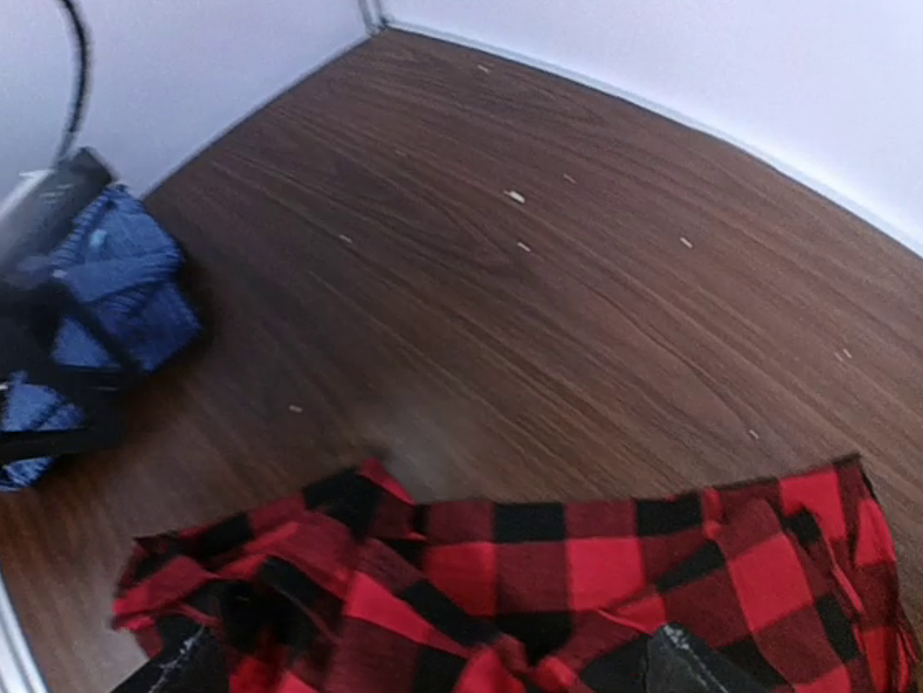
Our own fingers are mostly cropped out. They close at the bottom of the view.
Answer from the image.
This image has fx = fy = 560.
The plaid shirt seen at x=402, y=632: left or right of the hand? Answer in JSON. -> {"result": "left"}
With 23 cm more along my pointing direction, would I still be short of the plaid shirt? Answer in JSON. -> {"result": false}
